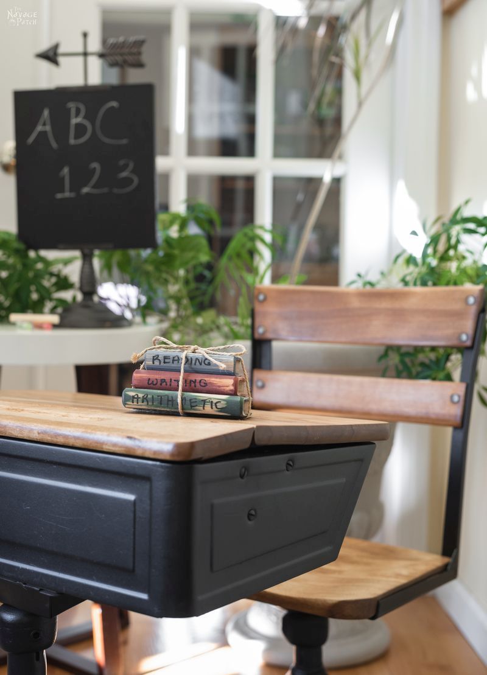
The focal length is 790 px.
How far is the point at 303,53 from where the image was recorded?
2.56 metres

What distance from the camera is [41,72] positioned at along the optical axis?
2.51 m

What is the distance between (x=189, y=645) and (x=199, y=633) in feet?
0.26

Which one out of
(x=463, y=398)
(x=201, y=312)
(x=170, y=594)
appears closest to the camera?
(x=170, y=594)

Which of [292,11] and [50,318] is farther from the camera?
[292,11]

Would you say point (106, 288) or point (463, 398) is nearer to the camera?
point (463, 398)

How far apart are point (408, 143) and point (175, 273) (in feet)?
2.49

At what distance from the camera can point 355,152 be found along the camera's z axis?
2.52m

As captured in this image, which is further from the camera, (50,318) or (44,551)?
(50,318)

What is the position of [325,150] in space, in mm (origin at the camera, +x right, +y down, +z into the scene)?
(269, -609, 2580)

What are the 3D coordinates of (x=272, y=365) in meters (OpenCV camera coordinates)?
(0.06, 0.06, 1.64)

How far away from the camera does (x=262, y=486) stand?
768 millimetres

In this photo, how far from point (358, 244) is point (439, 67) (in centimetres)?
59

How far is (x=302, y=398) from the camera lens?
4.97 ft

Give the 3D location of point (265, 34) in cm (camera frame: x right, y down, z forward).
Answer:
(7, -97, 253)

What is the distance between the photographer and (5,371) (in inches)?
101

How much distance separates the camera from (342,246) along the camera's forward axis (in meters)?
2.57

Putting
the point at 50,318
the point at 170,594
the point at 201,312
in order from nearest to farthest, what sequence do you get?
the point at 170,594, the point at 50,318, the point at 201,312

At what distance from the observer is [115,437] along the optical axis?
697mm

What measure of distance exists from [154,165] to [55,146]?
26 centimetres

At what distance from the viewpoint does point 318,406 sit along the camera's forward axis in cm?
150

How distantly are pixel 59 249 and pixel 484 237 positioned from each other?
1006 mm

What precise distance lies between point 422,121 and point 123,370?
1186 mm
